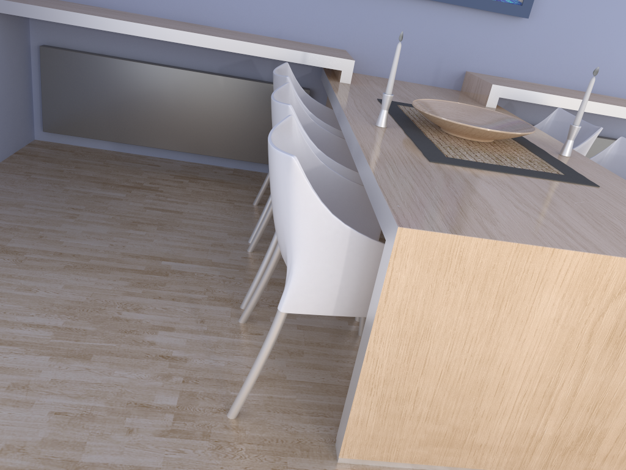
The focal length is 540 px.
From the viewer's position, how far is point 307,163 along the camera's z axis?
5.70 feet

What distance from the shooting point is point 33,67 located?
126 inches

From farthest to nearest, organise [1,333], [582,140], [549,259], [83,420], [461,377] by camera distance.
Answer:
[582,140]
[1,333]
[83,420]
[461,377]
[549,259]

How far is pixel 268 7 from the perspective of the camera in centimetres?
314

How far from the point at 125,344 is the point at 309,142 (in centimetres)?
91

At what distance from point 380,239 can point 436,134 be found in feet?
2.96

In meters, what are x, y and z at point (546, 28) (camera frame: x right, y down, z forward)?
(1.41, -1.25, 3.27)

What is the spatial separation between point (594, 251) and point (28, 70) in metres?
3.17

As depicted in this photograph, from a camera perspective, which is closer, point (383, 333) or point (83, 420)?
point (383, 333)

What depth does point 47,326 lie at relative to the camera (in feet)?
5.90

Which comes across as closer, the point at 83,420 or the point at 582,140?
the point at 83,420

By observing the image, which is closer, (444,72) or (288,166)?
(288,166)

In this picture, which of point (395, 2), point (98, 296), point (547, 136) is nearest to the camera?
point (98, 296)

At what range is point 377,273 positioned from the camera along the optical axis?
4.32 ft

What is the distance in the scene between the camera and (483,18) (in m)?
3.23

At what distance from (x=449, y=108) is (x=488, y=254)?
50.8 inches

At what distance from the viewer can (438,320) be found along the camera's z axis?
1304 millimetres

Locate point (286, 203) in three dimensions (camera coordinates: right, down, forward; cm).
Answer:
(-7, -8, 137)

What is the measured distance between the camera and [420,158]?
175 centimetres

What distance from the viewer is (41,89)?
10.5 ft

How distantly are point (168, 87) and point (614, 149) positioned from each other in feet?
7.86

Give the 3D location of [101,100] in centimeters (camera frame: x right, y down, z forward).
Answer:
(-126, -80, 323)

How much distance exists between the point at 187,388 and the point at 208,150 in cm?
203
